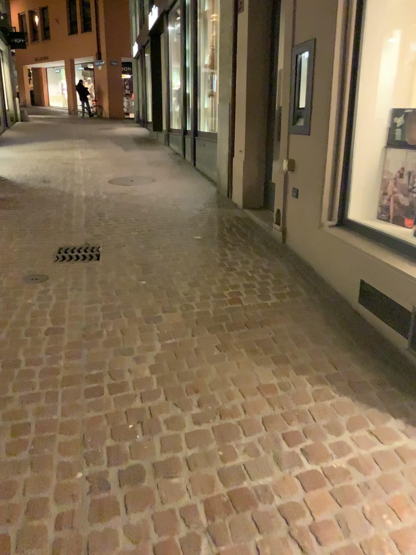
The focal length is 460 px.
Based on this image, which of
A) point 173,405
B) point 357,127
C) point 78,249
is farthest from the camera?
point 78,249

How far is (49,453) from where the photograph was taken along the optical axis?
1.77 metres

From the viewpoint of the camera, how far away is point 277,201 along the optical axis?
4.14 meters

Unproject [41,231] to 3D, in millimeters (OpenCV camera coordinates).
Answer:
(-1628, -387, 4500)

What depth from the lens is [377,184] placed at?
10.7ft

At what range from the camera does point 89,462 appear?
174 centimetres

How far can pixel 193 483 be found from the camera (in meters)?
1.64

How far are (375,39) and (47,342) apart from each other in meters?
2.80

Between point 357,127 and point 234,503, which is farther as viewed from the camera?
point 357,127

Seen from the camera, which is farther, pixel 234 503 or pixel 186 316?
pixel 186 316

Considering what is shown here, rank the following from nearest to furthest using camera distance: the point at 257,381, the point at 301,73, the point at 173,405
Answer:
the point at 173,405 → the point at 257,381 → the point at 301,73

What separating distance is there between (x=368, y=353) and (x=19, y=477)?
1720 millimetres

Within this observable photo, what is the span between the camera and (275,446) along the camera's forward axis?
5.87 feet

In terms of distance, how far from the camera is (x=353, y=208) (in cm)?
333

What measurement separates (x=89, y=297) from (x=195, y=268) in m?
0.86

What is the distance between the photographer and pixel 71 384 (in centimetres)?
219

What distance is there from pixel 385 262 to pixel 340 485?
4.44ft

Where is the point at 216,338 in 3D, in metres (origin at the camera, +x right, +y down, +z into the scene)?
(0.05, 0.38, 2.58)

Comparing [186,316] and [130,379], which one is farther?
[186,316]

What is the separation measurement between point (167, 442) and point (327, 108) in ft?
8.05

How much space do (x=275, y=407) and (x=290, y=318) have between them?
2.80ft

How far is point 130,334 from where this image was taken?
2.63 meters

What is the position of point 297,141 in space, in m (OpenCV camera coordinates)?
(0.72, -1.05, 3.70)
